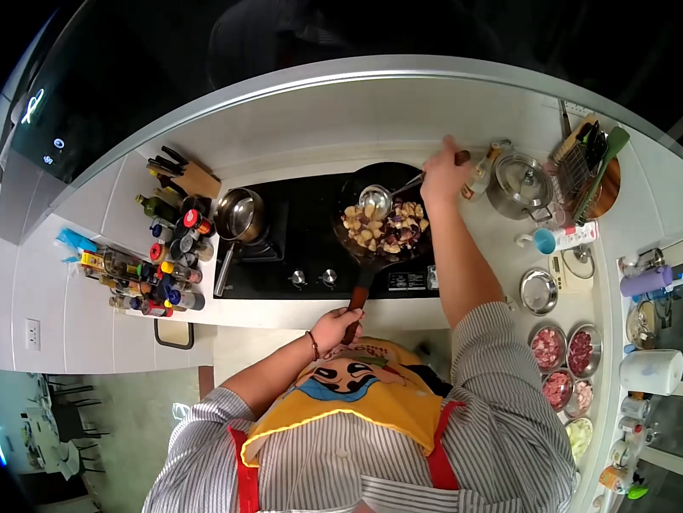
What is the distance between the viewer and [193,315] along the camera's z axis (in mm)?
919

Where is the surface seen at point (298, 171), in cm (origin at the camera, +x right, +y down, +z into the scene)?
(-15.7, -30.7, 91.8)

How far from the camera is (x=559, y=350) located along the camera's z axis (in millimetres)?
595

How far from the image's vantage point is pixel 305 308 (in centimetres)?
77.7

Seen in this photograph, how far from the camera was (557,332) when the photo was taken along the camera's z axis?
0.612 meters

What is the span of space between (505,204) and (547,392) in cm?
64.9

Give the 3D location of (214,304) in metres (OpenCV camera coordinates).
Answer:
(-0.463, 0.165, 0.867)

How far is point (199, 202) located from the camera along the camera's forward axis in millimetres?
962

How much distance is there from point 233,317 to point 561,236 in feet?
3.782

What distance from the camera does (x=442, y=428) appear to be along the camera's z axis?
0.197 metres

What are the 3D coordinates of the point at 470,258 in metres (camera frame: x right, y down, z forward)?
(0.206, 0.000, 0.390)

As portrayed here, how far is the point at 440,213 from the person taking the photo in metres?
0.422

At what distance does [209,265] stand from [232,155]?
510 mm

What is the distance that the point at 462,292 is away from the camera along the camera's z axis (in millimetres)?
384

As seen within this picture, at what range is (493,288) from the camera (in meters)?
0.371
